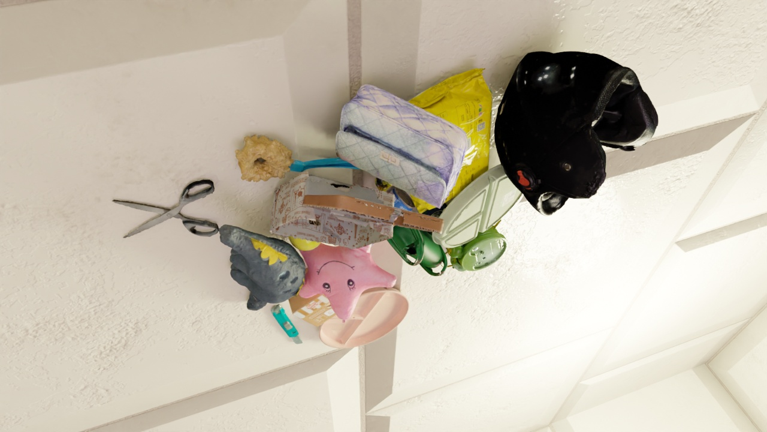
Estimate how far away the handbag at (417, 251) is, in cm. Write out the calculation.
Edge pixels: (387, 240), (446, 269)
Physical size ~ 13.0 cm
Size in pixels = sqrt((446 - 387)**2 + (269 - 240)**2) = 66 px
Focal length ~ 550 px
Depth = focal length * physical size / size in pixels = 550 * 13.0 / 66 = 108.3 cm
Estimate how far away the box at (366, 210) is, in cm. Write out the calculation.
Edge pixels: (273, 200), (441, 228)
Physical size ~ 26.4 cm
Size in pixels = sqrt((441 - 273)**2 + (228 - 200)**2) = 170 px
Depth = focal length * physical size / size in pixels = 550 * 26.4 / 170 = 85.4 cm
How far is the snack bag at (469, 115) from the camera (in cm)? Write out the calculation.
Edge pixels: (444, 79), (480, 175)
Physical size ~ 17.3 cm
Size in pixels = sqrt((480 - 444)**2 + (175 - 79)**2) = 103 px
Depth = focal length * physical size / size in pixels = 550 * 17.3 / 103 = 92.4 cm
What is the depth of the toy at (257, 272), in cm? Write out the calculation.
Edge pixels: (230, 267), (306, 267)
Physical size ~ 13.5 cm
Size in pixels = 306 - 230 = 76 px
Depth = focal length * physical size / size in pixels = 550 * 13.5 / 76 = 97.7 cm
